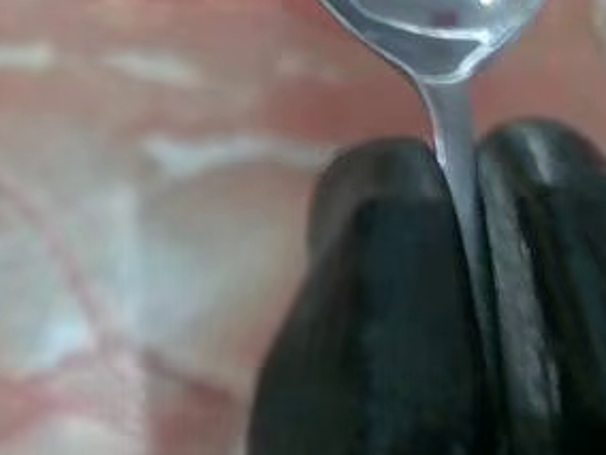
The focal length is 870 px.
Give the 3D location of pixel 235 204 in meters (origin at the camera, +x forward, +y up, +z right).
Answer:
(0.179, 0.005, -0.014)

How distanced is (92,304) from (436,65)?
81 mm

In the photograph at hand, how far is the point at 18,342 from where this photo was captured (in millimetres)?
155

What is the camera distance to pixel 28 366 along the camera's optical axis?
15.2cm

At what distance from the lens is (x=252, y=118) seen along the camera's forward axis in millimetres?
194

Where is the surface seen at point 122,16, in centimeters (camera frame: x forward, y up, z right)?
(20.9, 5.2, -4.4)

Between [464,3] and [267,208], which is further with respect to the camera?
[267,208]

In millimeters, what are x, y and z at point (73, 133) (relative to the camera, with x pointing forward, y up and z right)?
(185, 20, -49)

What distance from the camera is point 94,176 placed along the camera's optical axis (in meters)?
0.179

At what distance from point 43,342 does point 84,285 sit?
0.013 meters

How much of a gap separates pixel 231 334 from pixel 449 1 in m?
0.076

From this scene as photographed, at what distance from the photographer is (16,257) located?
0.543 ft

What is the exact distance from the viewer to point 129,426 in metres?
0.148

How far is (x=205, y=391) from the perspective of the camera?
0.153 m

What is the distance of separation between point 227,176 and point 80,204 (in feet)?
0.100

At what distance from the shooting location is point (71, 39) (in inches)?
7.99

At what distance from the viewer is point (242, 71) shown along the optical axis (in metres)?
0.202

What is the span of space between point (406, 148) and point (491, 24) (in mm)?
34
